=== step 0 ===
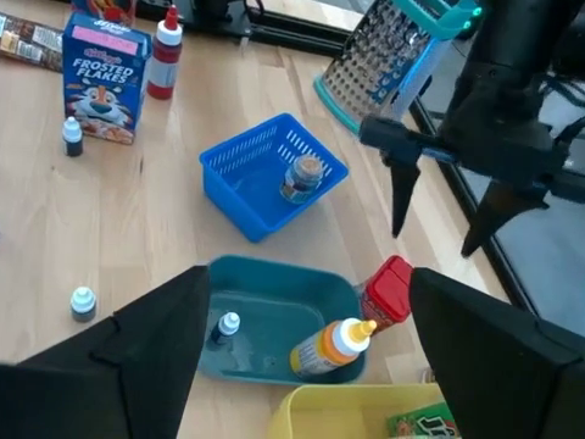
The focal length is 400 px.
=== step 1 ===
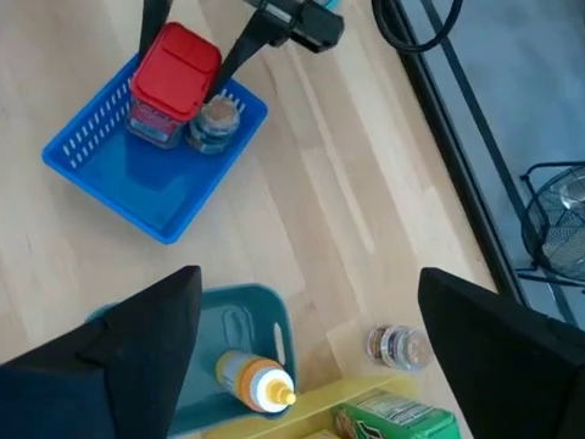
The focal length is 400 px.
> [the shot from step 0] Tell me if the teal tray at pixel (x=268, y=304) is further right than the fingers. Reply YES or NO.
NO
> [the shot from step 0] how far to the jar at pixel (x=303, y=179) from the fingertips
The jar at pixel (x=303, y=179) sits 14.1 in from the gripper's fingertips.
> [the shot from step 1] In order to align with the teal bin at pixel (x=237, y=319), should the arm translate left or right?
To line up with the teal bin at pixel (x=237, y=319), the gripper must shift left.
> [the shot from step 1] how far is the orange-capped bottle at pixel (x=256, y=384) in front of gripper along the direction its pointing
Along where the gripper points, the separation between its tips and the orange-capped bottle at pixel (x=256, y=384) is 4.4 in.
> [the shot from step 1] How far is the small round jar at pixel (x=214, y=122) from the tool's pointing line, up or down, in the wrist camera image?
Relative to where the jaws point in the wrist view, the small round jar at pixel (x=214, y=122) is 0.6 in up.
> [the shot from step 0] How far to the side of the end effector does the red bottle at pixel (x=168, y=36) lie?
Measured sideways from the fingers, the position of the red bottle at pixel (x=168, y=36) is 5.3 in left.
